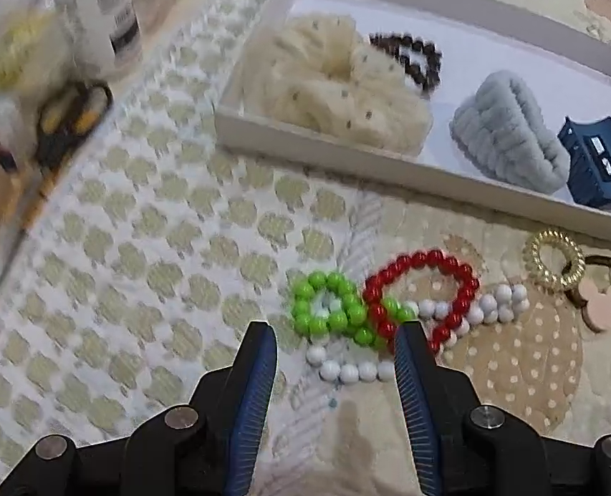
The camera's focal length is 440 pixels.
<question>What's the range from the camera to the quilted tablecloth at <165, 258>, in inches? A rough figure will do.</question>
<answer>9 inches from the camera.</answer>
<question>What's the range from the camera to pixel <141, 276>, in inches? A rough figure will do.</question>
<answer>9 inches from the camera.</answer>
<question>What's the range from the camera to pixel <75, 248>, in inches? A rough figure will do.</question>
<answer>9 inches from the camera.</answer>
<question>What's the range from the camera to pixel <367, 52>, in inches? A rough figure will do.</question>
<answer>10 inches from the camera.</answer>
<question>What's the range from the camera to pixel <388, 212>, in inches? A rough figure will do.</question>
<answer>10 inches from the camera.</answer>
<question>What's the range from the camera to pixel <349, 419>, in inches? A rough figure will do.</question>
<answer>8 inches from the camera.</answer>
